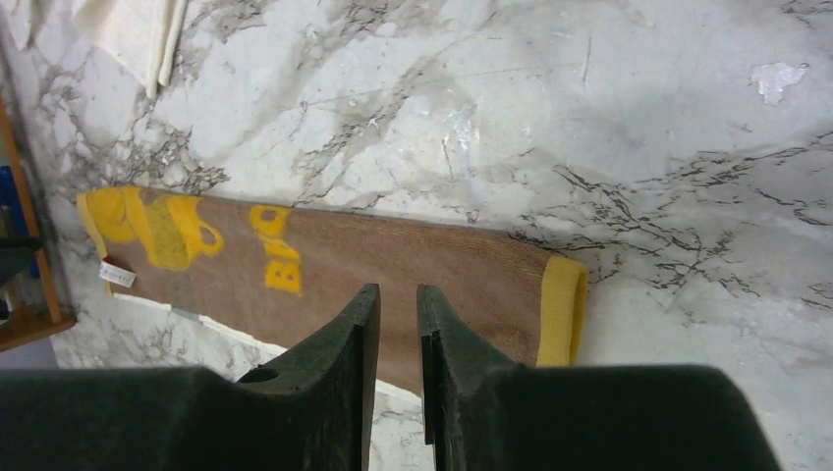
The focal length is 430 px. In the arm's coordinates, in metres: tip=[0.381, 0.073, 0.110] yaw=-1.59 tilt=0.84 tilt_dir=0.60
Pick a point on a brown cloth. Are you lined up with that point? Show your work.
Brown cloth: pixel (258, 265)
Where the gripper would land if it went straight down: (497, 241)
Gap right in the picture ≈ -0.192 m
Gap up in the picture ≈ -0.043 m
Picture right, in the arm's axes = (cos(yaw), sin(yaw)) = (cos(-1.59), sin(-1.59)) = (-0.019, -1.000)
Picture up, in the arm's axes = (-sin(yaw), cos(yaw)) = (1.000, -0.019)
Move = gap right × picture right + gap up × picture up = -0.192 × (-0.019, -1.000) + (-0.043) × (1.000, -0.019) = (-0.039, 0.193) m
New position = tip + move = (0.381, 0.073) + (-0.039, 0.193) = (0.342, 0.266) m
Distance to move = √((-0.039)² + 0.193²) = 0.197 m
Lined up (within 0.02 m)? 0.197 ≥ 0.02, so no
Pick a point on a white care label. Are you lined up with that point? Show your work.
White care label: pixel (117, 275)
Where the gripper would land if it went straight down: (497, 241)
Gap right in the picture ≈ -0.423 m
Gap up in the picture ≈ -0.089 m
Picture right, in the arm's axes = (cos(yaw), sin(yaw)) = (cos(-1.59), sin(-1.59)) = (-0.019, -1.000)
Picture up, in the arm's axes = (-sin(yaw), cos(yaw)) = (1.000, -0.019)
Move = gap right × picture right + gap up × picture up = -0.423 × (-0.019, -1.000) + (-0.089) × (1.000, -0.019) = (-0.081, 0.425) m
New position = tip + move = (0.381, 0.073) + (-0.081, 0.425) = (0.300, 0.498) m
Distance to move = √((-0.081)² + 0.425²) = 0.433 m
Lined up (within 0.02 m)? 0.433 ≥ 0.02, so no
